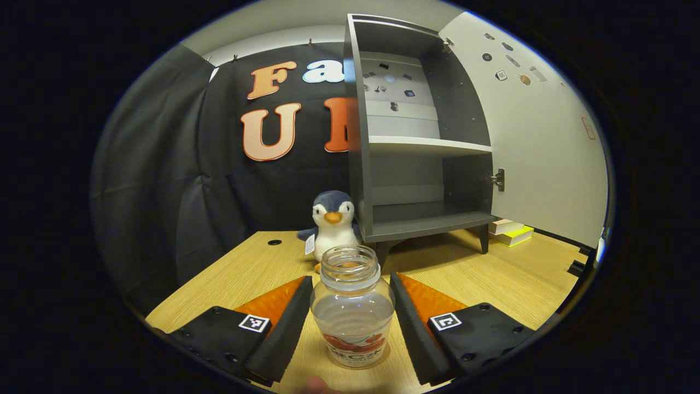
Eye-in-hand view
Prompt: What's the as-the-crow-flies distance from the point at (442, 172) to the point at (201, 163) in mm? Format: JSON
Response: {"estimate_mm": 1108}

Prompt: Checking: how far is the point at (370, 92) from the point at (269, 273) in mm? Format: JSON
Response: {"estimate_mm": 770}

Prompt: Compute the depth of the point at (201, 163) in camera coordinates. I need it in mm. Format: JSON
Response: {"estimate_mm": 636}

Prompt: Find the distance between the point at (305, 148) and the camera. I need it in mm. Format: JSON
Response: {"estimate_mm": 718}

